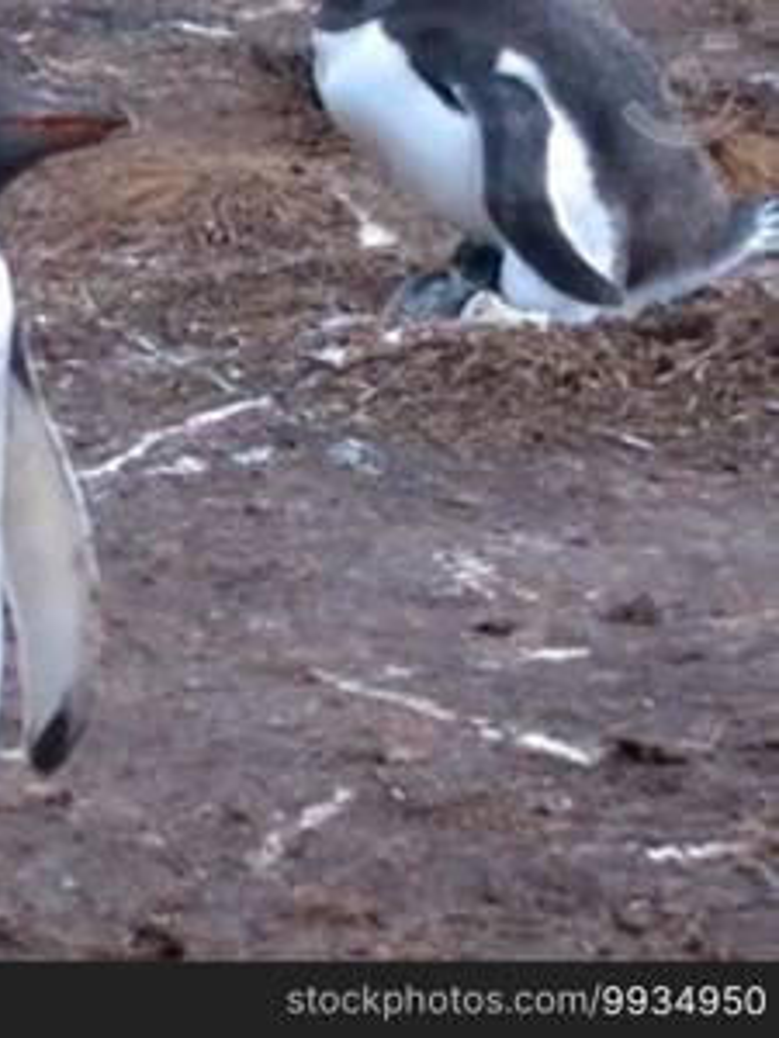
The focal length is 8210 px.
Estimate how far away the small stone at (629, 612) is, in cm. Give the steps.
Edge pixels: (603, 614), (662, 614)
Physical size ≈ 7.4 cm
Apparent size = 662 - 603 = 59 px
Depth = focal length × physical size / apparent size = 8210 × 7.4 / 59 = 1029.7 cm
